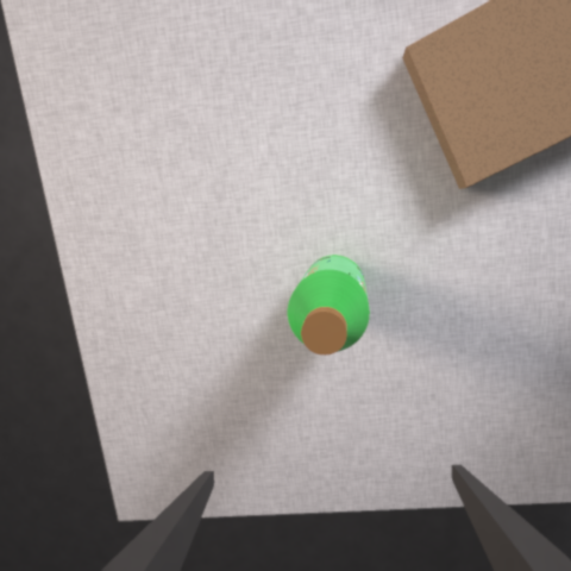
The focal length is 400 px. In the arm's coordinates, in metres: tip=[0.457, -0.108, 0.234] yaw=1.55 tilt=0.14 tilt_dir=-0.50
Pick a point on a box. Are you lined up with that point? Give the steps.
Box: pixel (529, 77)
Spot straight below the gripper: (342, 343)
Offset right in the picture ~ 0.165 m
Offset up in the picture ~ 0.204 m
Picture right, in the arm's axes = (cos(yaw), sin(yaw)) = (cos(1.55), sin(1.55)) = (0.021, 1.000)
Picture up, in the arm's axes = (-sin(yaw), cos(yaw)) = (-1.000, 0.021)
Move = offset right * picture right + offset up * picture up = 0.165 * (0.021, 1.000) + 0.204 * (-1.000, 0.021) = (-0.201, 0.169) m
New position = tip + move = (0.457, -0.108) + (-0.201, 0.169) = (0.256, 0.061) m
Length of the move = sqrt((-0.201)**2 + 0.169**2) = 0.263 m
Lined up (within 0.02 m)? 0.263 >= 0.02, so no
